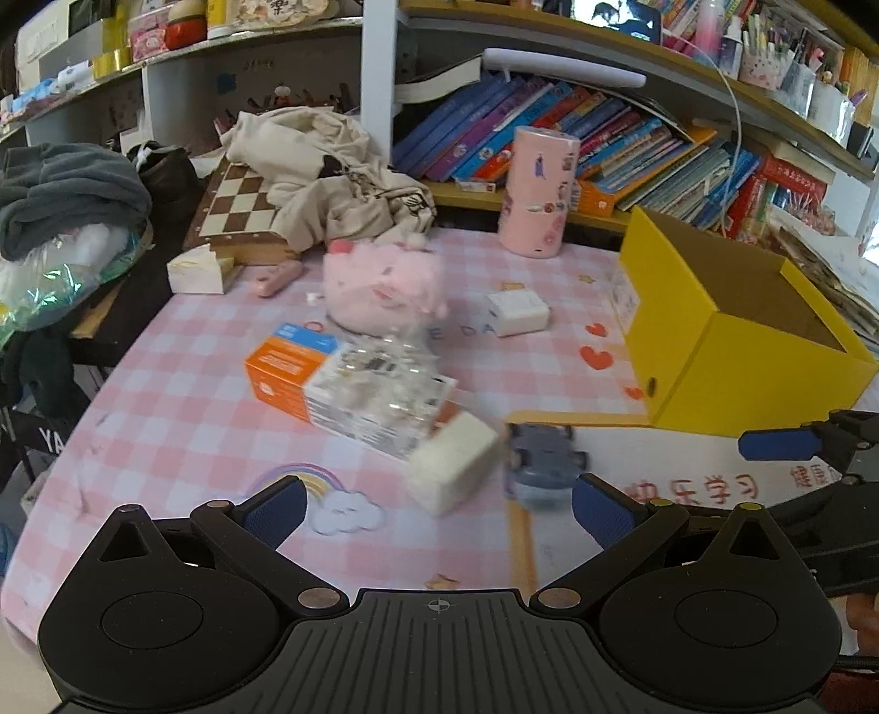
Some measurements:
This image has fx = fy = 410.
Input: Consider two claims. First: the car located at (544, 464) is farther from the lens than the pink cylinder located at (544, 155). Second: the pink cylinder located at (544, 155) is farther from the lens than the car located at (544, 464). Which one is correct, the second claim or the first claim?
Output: the second claim
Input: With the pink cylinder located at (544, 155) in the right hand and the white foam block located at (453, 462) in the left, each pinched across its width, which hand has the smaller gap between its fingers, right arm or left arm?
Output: left arm
